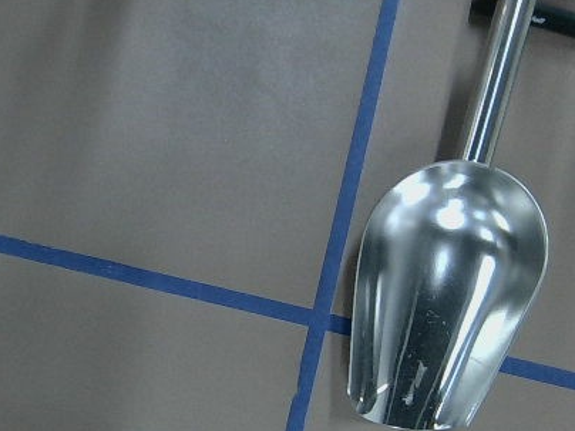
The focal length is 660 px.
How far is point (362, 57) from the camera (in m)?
0.386
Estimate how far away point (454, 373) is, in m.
0.349
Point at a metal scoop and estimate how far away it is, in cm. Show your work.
Location: (454, 242)
Edges: (403, 180), (547, 250)
Apparent span = √((547 - 403)² + (250 - 180)²) = 160 px
Real span ≈ 8.2 cm
Depth = focal length × real span / apparent span = 660 × 8.2 / 160 = 33.8 cm
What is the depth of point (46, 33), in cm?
38.0
